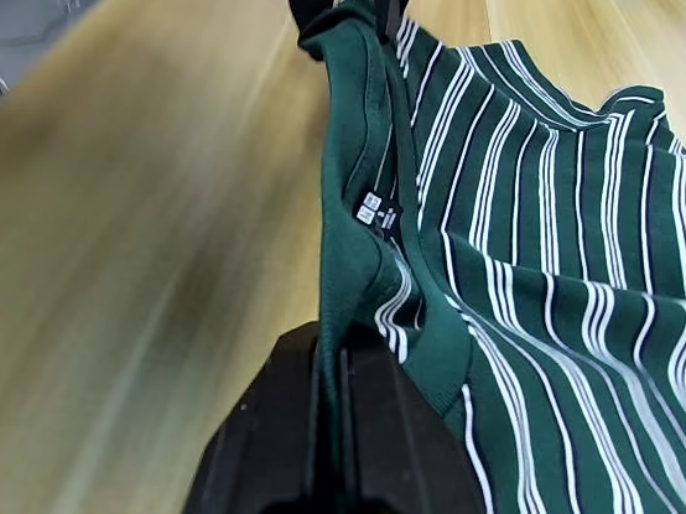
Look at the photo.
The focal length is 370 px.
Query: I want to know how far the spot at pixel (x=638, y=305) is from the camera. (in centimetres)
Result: 15.7 cm
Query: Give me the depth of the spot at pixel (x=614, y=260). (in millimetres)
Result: 191 mm
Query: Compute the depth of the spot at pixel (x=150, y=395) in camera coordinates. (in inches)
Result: 4.3 in
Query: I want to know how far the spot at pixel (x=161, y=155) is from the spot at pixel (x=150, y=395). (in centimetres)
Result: 10.7 cm
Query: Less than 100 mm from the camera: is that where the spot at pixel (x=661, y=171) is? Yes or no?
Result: no
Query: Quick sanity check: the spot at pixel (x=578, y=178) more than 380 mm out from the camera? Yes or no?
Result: no
